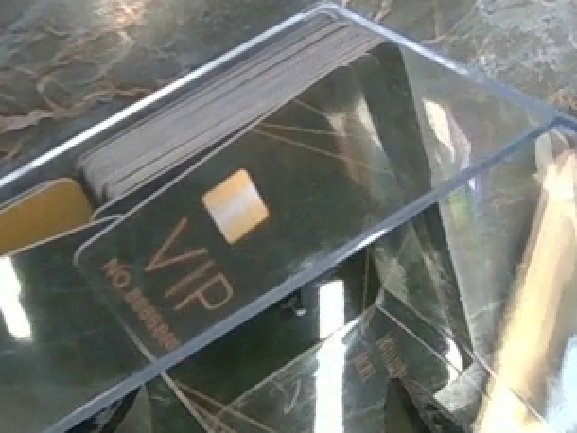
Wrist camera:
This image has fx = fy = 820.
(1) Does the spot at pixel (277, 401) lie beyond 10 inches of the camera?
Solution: No
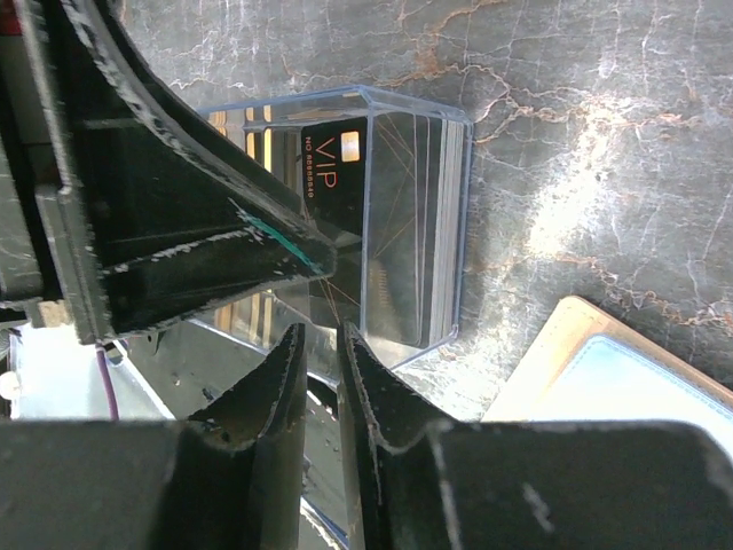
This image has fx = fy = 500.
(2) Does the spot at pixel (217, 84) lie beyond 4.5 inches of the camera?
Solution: Yes
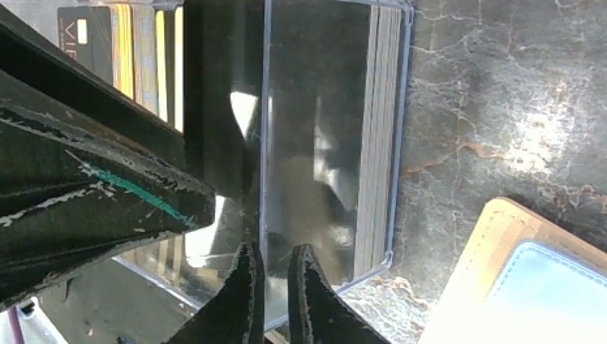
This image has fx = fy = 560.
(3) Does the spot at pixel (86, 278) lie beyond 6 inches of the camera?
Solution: Yes
